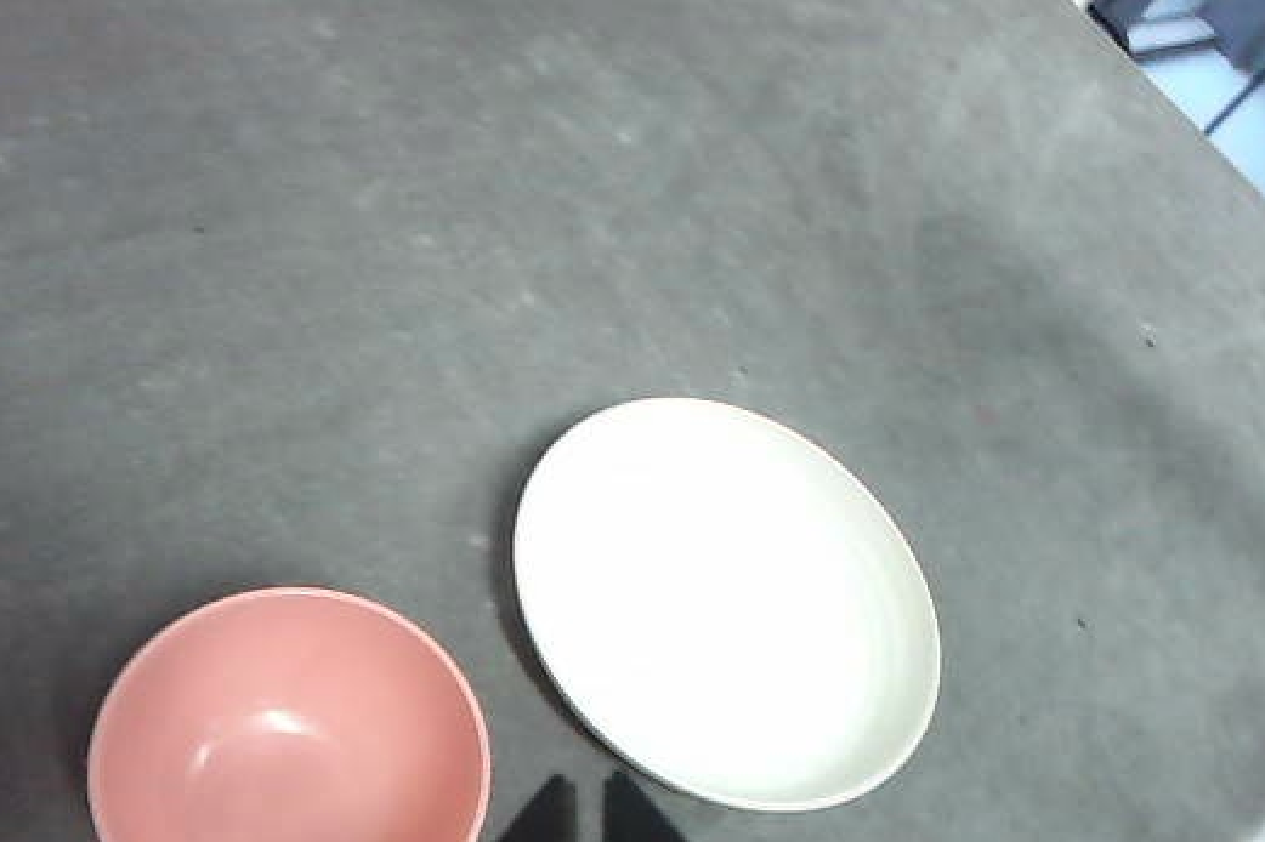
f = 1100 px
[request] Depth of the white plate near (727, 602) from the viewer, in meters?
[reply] 0.504 m from the camera.
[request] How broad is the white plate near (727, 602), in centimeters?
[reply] About 20.3 cm, judging by the image.
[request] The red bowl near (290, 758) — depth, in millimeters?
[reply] About 398 mm.
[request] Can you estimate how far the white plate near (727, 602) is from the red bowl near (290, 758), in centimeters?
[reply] Close to 20.7 cm.
